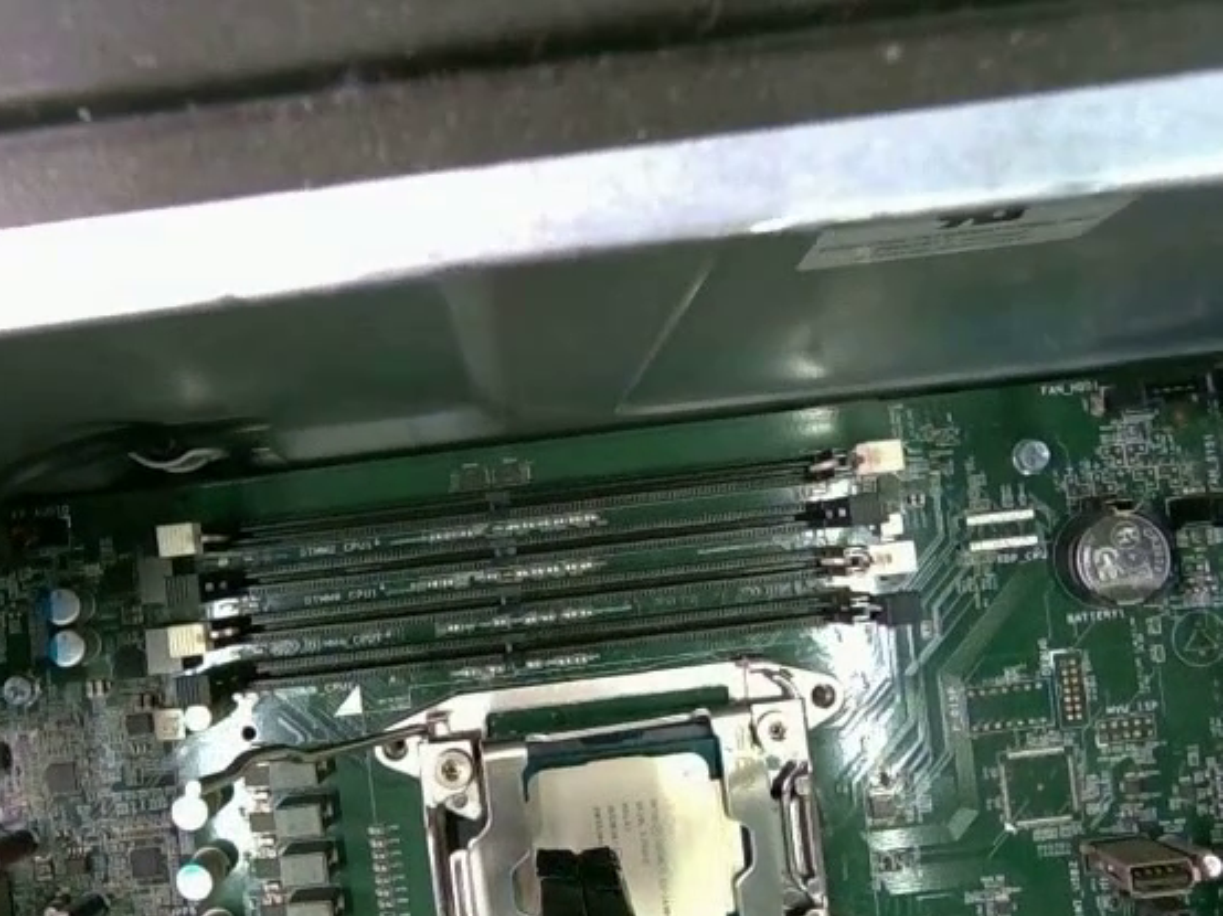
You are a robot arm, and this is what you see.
breadth of the coin battery: 24 millimetres
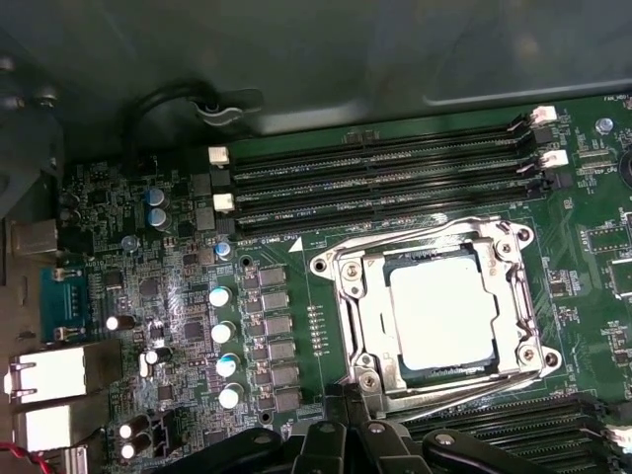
breadth of the chip: 44 millimetres
